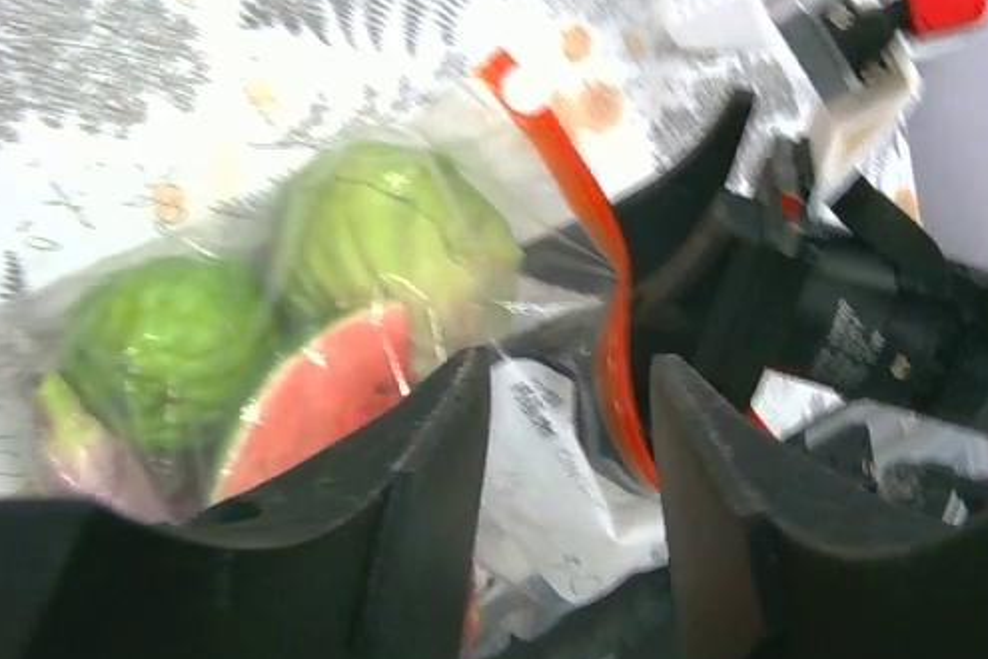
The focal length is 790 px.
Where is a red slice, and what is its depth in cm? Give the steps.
Pixel: (340, 380)
Opposite edges: (227, 452), (410, 335)
Size in the image = sqrt((410 - 227)^2 + (452 - 335)^2) = 217 px
Actual size ≈ 6.7 cm
Depth = focal length * actual size / size in the image = 790 * 6.7 / 217 = 24.4 cm
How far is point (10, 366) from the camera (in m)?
0.29
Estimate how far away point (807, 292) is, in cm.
24.7
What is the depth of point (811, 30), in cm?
21.9
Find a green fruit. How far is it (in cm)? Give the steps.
Pixel: (166, 344)
Opposite edges: (108, 429), (221, 260)
Size in the image = sqrt((221 - 108)^2 + (429 - 260)^2) = 203 px
Actual size ≈ 6.9 cm
Depth = focal length * actual size / size in the image = 790 * 6.9 / 203 = 26.9 cm
